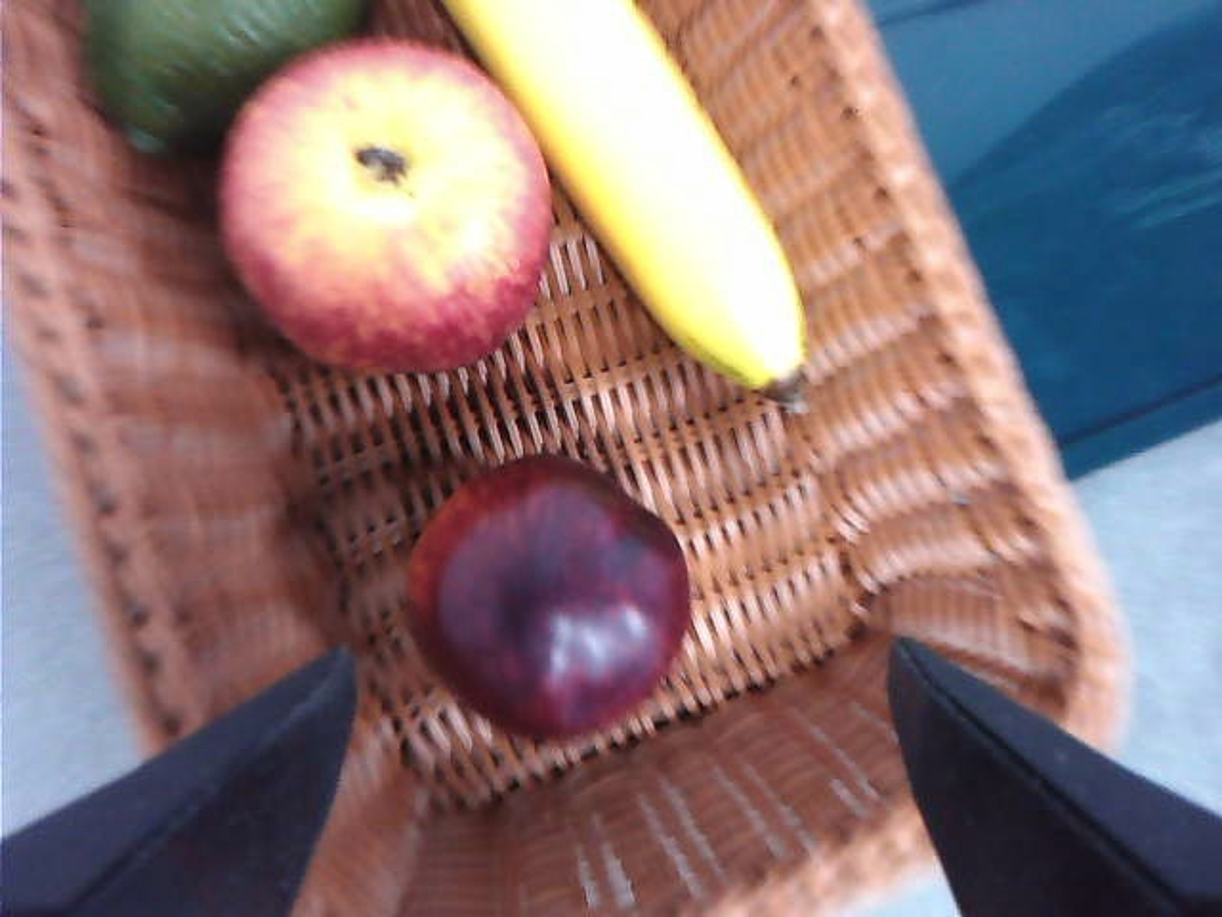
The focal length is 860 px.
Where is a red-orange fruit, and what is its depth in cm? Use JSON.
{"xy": [384, 203], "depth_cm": 17.1}
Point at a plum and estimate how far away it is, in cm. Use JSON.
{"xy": [548, 595], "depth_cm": 17.1}
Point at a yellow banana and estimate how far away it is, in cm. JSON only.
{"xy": [640, 172], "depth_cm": 20.9}
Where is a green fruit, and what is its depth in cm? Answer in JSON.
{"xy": [201, 54], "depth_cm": 19.3}
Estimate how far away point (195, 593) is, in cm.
17.6
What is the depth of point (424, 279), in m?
0.176
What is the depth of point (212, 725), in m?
0.099
